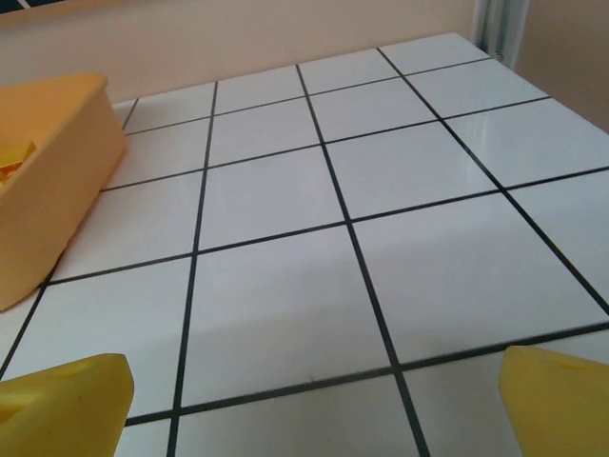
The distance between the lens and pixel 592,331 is 162 millimetres.
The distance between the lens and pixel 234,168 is 305 millimetres.
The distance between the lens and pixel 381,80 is 384 millimetres.
